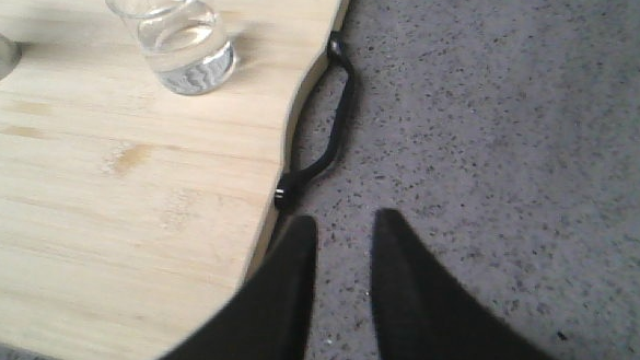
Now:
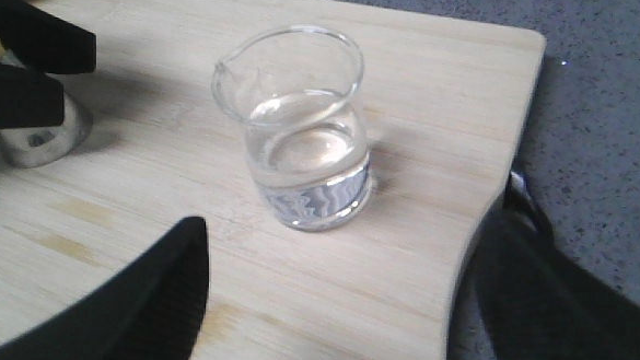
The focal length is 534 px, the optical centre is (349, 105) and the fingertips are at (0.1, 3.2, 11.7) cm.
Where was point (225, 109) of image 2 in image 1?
[118, 15]
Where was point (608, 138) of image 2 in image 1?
[401, 12]
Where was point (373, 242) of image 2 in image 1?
[238, 94]
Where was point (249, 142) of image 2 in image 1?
[144, 39]
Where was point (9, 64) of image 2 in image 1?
out of view
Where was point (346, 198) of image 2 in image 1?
[218, 70]
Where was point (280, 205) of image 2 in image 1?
[171, 80]
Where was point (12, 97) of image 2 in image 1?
out of view
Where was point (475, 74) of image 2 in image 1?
out of view
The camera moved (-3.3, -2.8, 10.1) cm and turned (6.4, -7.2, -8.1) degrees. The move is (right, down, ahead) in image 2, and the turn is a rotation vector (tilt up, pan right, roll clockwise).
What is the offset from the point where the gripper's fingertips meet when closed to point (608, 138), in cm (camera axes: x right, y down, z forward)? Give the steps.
Match in image 1: (401, 12)
Lens distortion: small
Without the rotation = (401, 12) rotated by (-6.4, 7.2, 8.1) degrees = (477, 84)
Parallax in x = 477 - 608 = -131 px
Pixels from centre = 477 - 349 = 128 px
Depth = (focal length × move right - pixels from centre × move ahead) / parallax = (534 × (-3.3) - 128 × 10.1) / (-131) = (-1762.2 - 1292.8) / (-131) = -3055 / (-131) = 23.3 cm
Right of the camera = (x - centre x) × depth / focal length = (608 - 349) × 23.3 / 534 = 11.3 cm
Down from the camera = (y - centre y) × depth / focal length = (138 - 105) × 23.3 / 534 = 1.4 cm
Offset = (right, down, depth) - fingertips = (11.3, 1.4, 23.3) - (0.1, 3.2, 11.7) = (11.2, -1.8, 11.6) cm
Would closing now pinch that exact spot? no
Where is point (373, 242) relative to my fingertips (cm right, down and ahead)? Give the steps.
Match in image 1: (238, 94)
Lens distortion: small
Without the rotation = (238, 94) rotated by (-6.4, 7.2, 8.1) degrees = (305, 143)
Parallax in y = 143 - 242 = -99 px
Pixels from centre = 143 - 105 = 38 px
Depth = (focal length × move down - pixels from centre × move ahead) / parallax = (534 × (-2.8) - 38 × 10.1) / (-99) = (-1495.2 - 383.8) / (-99) = -1879 / (-99) = 19.0 cm
Right of the camera = (x - centre x) × depth / focal length = (373 - 349) × 19.0 / 534 = 0.9 cm
Down from the camera = (y - centre y) × depth / focal length = (242 - 105) × 19.0 / 534 = 4.9 cm
Offset = (right, down, depth) - fingertips = (0.9, 4.9, 19.0) - (0.1, 3.2, 11.7) = (0.8, 1.7, 7.3) cm
Would closing now pinch that exact spot? no
